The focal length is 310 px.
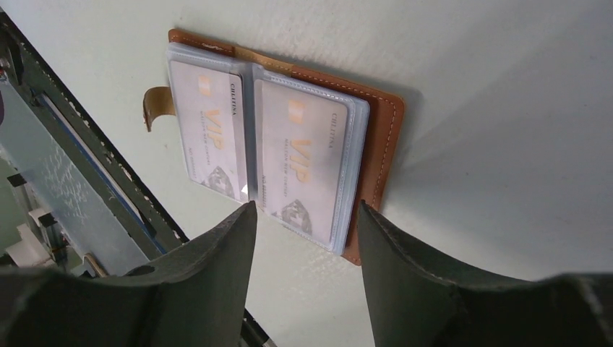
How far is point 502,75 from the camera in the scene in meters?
0.105

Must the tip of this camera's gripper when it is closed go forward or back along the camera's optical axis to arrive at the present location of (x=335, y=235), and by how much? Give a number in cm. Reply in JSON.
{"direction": "forward", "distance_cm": 2.4}

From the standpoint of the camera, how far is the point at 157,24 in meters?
0.202

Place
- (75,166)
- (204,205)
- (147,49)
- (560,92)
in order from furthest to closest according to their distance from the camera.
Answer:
1. (75,166)
2. (204,205)
3. (147,49)
4. (560,92)

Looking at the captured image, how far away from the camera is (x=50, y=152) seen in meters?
0.483

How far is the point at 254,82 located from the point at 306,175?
5.4 cm

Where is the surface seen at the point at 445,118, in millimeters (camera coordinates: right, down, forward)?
(54, -22, 122)

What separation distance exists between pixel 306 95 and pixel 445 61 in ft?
0.197

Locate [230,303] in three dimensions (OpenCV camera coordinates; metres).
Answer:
(-0.025, 0.042, 0.100)

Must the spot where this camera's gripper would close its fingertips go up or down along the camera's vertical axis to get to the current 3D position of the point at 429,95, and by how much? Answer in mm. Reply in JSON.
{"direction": "up", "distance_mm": 48}

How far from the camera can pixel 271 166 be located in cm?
17.7

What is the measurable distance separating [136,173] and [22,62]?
22.8 cm

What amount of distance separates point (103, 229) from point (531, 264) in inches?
21.96

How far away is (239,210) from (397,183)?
74 millimetres

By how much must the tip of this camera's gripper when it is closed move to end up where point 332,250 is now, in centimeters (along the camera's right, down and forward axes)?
(1.5, 2.7, 3.1)

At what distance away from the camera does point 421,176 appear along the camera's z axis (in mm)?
140

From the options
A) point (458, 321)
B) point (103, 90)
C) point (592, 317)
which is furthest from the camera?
point (103, 90)

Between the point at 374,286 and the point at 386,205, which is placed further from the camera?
the point at 386,205

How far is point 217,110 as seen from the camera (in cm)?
18.0

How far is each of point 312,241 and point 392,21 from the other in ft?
0.405

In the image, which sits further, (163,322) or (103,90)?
(103,90)

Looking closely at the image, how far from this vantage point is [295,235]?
0.213 m

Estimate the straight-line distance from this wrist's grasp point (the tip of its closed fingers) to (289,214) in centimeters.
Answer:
4.1

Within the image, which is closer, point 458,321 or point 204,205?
point 458,321

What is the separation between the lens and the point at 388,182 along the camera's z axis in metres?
0.151

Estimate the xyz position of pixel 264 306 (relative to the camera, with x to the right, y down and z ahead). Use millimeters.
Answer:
(-42, 122, 287)

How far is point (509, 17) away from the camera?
9.8 centimetres
